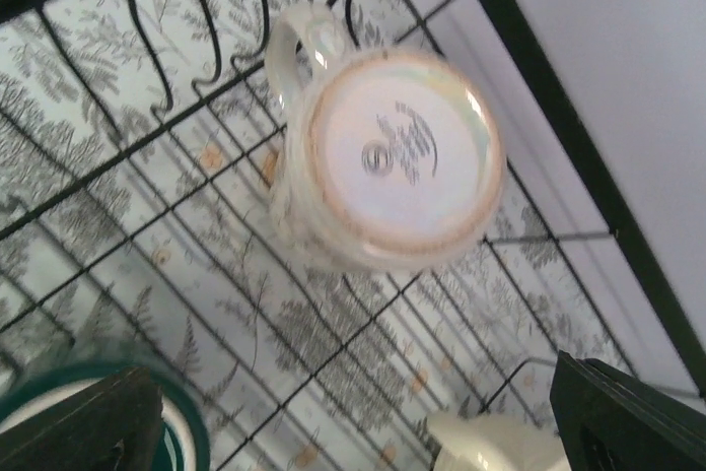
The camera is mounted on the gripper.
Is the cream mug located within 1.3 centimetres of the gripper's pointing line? no
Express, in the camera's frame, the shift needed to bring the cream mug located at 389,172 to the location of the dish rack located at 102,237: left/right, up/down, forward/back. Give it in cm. left 15.6; down 2.5; forward 8.8
